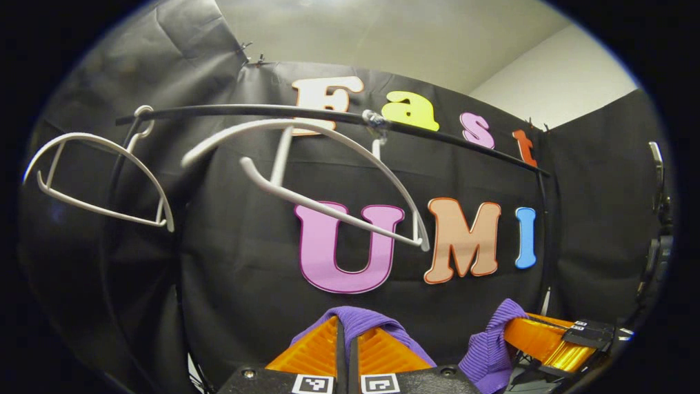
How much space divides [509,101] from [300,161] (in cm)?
209.2

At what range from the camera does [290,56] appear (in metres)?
1.73

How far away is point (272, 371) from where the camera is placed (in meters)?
0.06

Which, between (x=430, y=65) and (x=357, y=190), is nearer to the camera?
(x=357, y=190)

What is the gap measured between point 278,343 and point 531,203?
1136mm

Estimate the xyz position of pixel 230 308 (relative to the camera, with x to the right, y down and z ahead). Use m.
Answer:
(-0.328, 0.338, 0.464)

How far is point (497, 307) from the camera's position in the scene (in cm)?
59.3

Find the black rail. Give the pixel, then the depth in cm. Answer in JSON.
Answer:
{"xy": [251, 110], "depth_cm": 25.9}

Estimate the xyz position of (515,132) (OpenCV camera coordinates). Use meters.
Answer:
(0.910, -0.424, 0.914)

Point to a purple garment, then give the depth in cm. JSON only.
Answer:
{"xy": [357, 319], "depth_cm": 11.9}

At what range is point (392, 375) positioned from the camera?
0.195 ft

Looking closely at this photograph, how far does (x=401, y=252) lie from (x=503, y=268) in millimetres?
441

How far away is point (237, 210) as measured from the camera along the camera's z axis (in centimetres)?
58.0

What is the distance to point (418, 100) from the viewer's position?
838 millimetres

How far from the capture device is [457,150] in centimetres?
75.9

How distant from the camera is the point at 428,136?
0.33 meters

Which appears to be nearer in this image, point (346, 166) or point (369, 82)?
point (346, 166)

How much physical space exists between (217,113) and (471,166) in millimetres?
811
